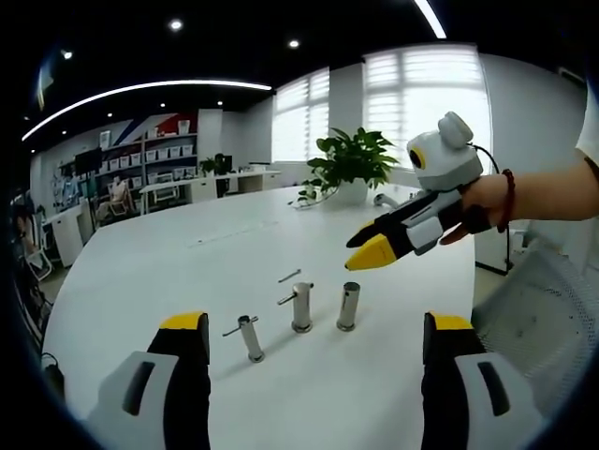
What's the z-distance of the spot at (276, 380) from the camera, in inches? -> approximately 6.1 inches
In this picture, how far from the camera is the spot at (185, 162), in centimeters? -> approximately 402.2 centimeters
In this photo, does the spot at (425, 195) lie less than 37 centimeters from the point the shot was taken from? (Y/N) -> Y
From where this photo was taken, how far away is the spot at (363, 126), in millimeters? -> approximately 2470 millimeters
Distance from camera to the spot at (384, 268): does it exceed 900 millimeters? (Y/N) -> N
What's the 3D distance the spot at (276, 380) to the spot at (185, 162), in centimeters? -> approximately 530.7 centimeters
